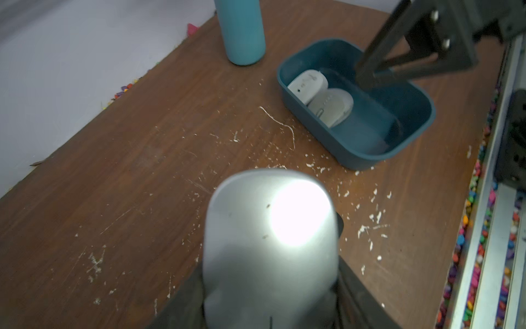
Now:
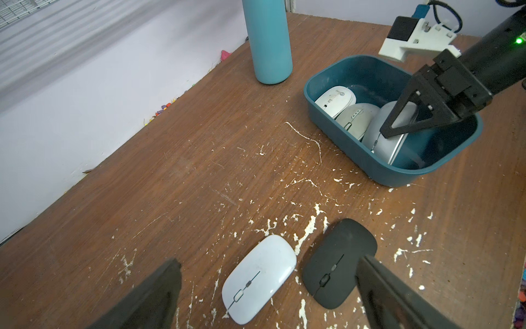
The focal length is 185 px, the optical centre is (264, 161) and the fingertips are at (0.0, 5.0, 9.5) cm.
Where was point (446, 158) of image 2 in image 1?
[405, 142]
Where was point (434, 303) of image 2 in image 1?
[388, 270]
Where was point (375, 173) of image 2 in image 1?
[343, 158]
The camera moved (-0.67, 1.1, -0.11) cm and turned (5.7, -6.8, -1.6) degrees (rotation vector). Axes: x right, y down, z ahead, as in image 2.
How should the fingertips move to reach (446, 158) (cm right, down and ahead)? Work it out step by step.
Match in image 1: (405, 142)
Lens distortion: small
Corrected for the turn = (405, 142) rotated by (-5.7, 6.8, 1.6) degrees = (443, 164)
Disparity in y = 164 − 158 = 6 px, too small to triangulate
Depth by eye ≈ 22.9 cm
Right of the camera = (x − centre x) × depth ÷ focal length = (446 − 264) × 22.9 ÷ 185 = 22.5 cm
Down from the camera = (y − centre y) × depth ÷ focal length = (158 − 161) × 22.9 ÷ 185 = -0.4 cm
From the fingertips = (right, down, depth) − fingertips = (22.5, -0.4, 22.9) − (0.0, 5.0, 9.5) = (22.5, -5.4, 13.4) cm
Between the fingers? no
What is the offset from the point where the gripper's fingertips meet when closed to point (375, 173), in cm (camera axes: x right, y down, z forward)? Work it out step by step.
Match in image 1: (343, 158)
Lens distortion: small
Corrected for the turn = (343, 158) rotated by (-5.7, 6.8, 1.6) degrees = (371, 180)
Disparity in y = 180 − 173 = 7 px, too small to triangulate
Depth by eye ≈ 27.5 cm
Right of the camera ≈ 16.4 cm
Down from the camera ≈ 1.6 cm
From the fingertips = (right, down, depth) − fingertips = (16.4, 1.6, 27.5) − (0.0, 5.0, 9.5) = (16.4, -3.4, 18.0) cm
Between the fingers? no
